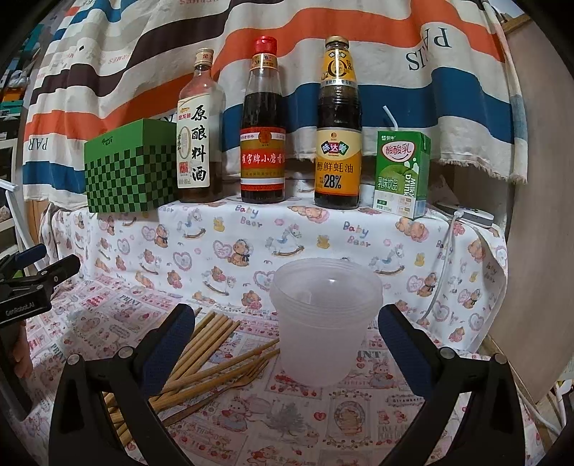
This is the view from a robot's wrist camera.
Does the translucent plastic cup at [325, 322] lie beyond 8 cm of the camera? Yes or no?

Yes.

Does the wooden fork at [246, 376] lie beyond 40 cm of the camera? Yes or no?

No.

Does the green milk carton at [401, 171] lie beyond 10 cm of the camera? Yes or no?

Yes.

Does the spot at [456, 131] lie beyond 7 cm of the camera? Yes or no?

Yes.

